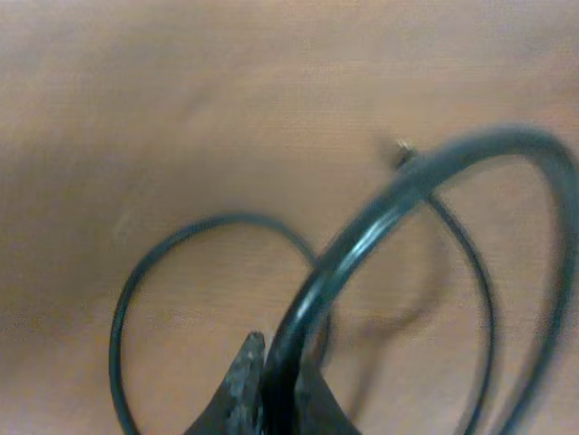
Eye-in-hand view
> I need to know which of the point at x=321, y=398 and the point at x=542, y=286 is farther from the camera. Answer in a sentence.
The point at x=542, y=286 is further.
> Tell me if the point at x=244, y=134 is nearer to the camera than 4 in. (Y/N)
N.
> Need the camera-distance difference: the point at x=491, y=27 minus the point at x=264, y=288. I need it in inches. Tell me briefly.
About 1.4 in further away.
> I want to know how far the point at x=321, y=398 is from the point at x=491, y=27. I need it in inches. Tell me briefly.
~10.7 in
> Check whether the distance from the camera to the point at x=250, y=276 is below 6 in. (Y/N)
N.
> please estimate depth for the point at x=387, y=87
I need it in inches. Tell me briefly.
9.7 in.
